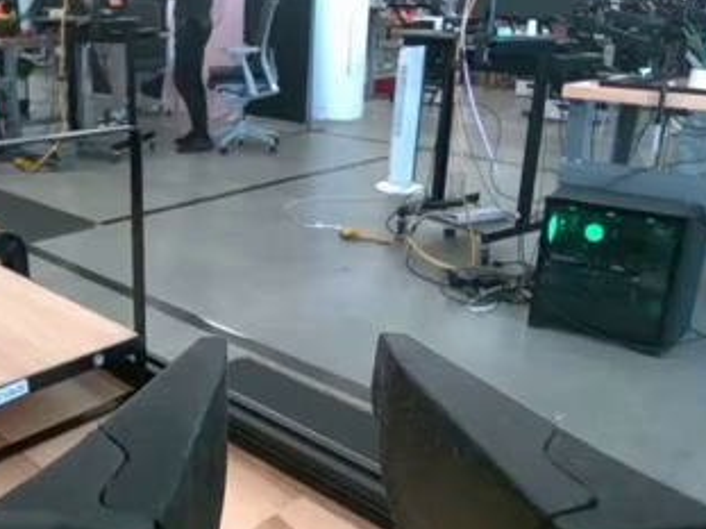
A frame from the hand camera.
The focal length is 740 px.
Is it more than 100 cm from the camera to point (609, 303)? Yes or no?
yes
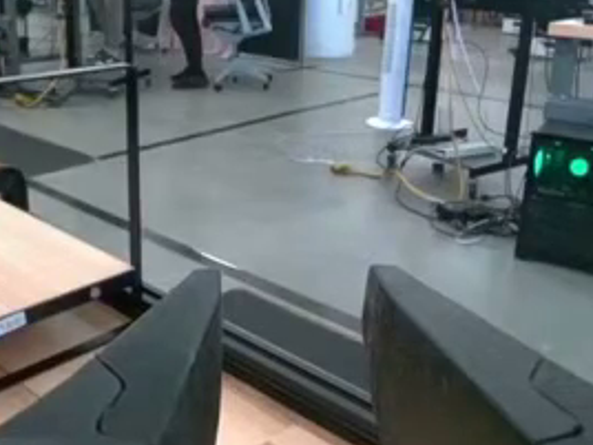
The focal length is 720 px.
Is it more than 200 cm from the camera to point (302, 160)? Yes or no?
yes
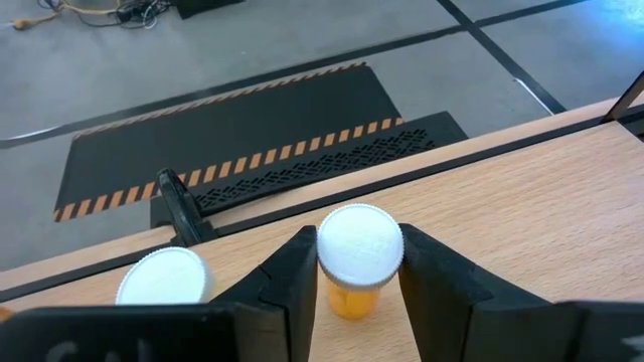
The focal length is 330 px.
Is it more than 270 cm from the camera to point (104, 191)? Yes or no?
no
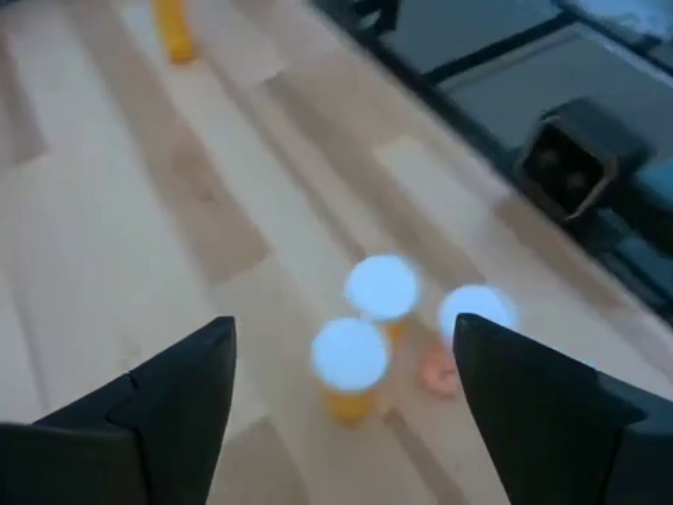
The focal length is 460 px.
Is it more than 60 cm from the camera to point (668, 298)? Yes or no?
no
